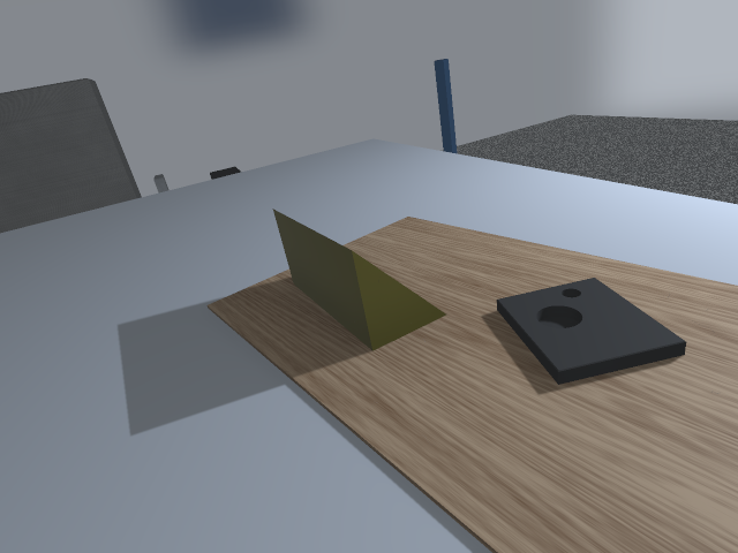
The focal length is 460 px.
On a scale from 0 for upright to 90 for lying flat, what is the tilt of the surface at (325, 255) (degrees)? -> 0
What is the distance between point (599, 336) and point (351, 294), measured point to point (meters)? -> 0.138
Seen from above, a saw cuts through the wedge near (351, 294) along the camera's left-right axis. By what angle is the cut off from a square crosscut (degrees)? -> 25
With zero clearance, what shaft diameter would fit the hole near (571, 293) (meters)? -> 0.011
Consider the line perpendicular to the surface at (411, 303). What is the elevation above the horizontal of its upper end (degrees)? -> 0
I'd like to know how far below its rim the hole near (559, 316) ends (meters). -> 0.007
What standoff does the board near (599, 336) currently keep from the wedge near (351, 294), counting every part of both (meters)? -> 0.032
